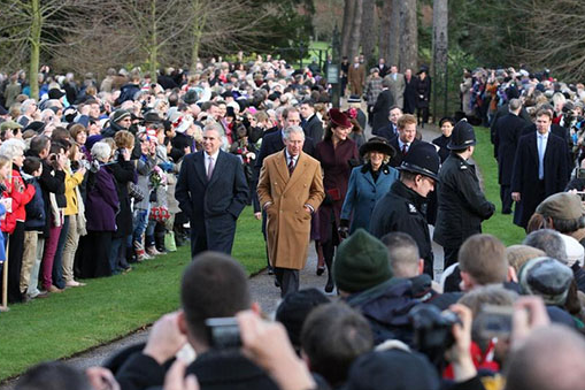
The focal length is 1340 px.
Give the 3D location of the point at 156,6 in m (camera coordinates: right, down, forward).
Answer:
(-3.92, -5.44, 38.57)

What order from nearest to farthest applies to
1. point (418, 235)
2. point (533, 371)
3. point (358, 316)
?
1. point (533, 371)
2. point (358, 316)
3. point (418, 235)

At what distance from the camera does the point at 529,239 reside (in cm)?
856

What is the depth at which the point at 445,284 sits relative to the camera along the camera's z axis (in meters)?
8.71

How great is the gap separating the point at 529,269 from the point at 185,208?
24.3ft

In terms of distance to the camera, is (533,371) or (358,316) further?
(358,316)

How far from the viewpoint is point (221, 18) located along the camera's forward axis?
1870 inches

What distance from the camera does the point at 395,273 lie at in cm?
726

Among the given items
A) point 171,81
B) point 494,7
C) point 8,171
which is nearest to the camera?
point 8,171

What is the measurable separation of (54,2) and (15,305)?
1406cm

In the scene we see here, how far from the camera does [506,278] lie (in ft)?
22.2

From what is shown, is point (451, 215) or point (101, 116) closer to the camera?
point (451, 215)

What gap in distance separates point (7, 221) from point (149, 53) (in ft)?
80.9

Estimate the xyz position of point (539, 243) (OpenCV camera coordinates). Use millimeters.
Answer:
(1571, 307, 8484)

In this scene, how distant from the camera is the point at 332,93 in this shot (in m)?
36.6

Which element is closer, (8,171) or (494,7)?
(8,171)

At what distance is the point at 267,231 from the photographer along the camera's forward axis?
14.1 m

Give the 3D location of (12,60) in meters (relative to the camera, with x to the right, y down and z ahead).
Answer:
(-6.33, -3.04, 30.19)

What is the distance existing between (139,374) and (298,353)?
1284mm

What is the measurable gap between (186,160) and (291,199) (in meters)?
1.17

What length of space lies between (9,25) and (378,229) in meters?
18.0

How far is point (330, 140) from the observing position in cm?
1566

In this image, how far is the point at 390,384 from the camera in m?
4.69
